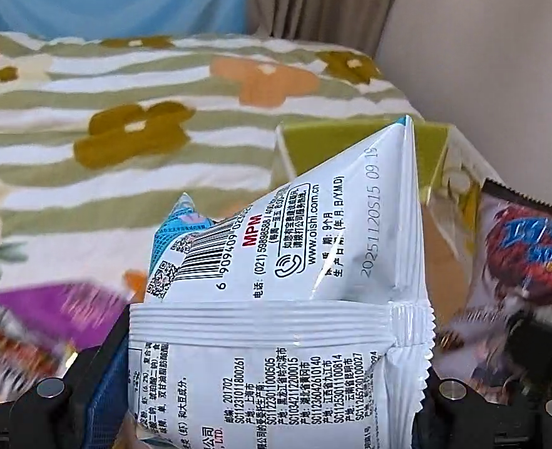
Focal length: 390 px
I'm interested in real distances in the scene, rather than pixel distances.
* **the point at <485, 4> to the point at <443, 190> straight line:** 82.8 centimeters
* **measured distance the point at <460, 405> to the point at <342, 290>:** 4.0 centimeters
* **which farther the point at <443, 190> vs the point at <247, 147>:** the point at <247, 147>
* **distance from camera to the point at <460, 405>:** 7.4 centimeters
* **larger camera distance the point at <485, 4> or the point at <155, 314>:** the point at <485, 4>
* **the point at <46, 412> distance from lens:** 6.4 centimeters
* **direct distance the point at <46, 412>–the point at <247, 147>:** 81.9 centimeters
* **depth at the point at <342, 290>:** 8.7 centimeters
